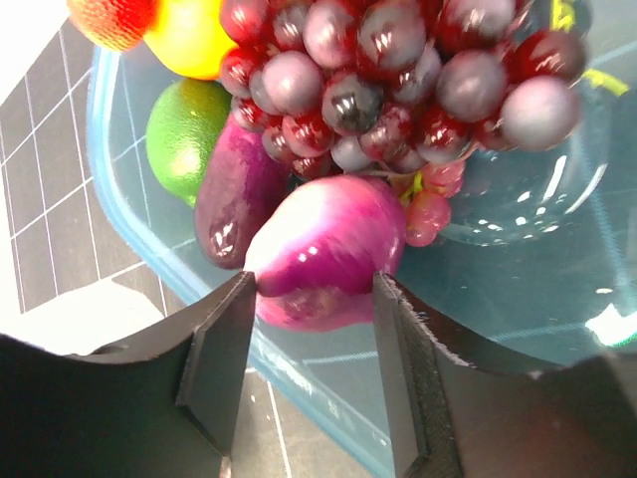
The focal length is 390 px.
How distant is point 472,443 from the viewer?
0.049 metres

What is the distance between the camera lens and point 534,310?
17.9 cm

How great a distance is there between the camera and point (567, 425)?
0.033 m

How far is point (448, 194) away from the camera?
0.176 m

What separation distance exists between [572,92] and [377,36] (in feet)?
0.183

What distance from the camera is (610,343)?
0.163 metres

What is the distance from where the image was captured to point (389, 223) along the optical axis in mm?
153

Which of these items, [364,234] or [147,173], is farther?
[147,173]

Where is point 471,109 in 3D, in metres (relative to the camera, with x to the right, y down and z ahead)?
(0.045, -0.038, 0.115)

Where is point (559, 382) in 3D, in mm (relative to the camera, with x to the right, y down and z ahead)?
(21, 13, 34)

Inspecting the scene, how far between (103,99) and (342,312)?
213 mm

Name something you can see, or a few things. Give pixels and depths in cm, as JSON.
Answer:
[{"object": "blue tray", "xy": [498, 299], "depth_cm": 18.7}, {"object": "onion", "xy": [323, 254], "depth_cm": 13.6}, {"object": "dark purple vegetable", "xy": [234, 204], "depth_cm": 19.7}]

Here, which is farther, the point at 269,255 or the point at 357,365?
the point at 357,365

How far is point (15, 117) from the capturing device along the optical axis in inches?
20.35

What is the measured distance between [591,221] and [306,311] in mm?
129

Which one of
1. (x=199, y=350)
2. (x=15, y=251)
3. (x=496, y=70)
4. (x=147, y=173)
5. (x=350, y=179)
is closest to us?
(x=199, y=350)

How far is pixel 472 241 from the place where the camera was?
19.4 cm

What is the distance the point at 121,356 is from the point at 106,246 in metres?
0.367
